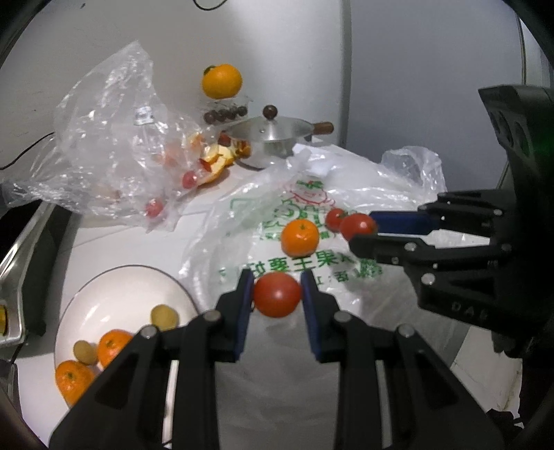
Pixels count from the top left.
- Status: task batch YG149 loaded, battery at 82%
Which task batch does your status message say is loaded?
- Batch YG149
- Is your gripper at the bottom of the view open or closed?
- Its two black fingers look closed around a round, red object.
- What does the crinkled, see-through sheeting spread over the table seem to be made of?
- It seems to be made of thin, clear plastic.
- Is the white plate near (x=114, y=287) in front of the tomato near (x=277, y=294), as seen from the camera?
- No
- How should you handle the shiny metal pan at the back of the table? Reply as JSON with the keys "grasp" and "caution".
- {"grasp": "hold it firmly by the brown handle", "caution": "keep it level and check whether it is hot before touching the metal"}
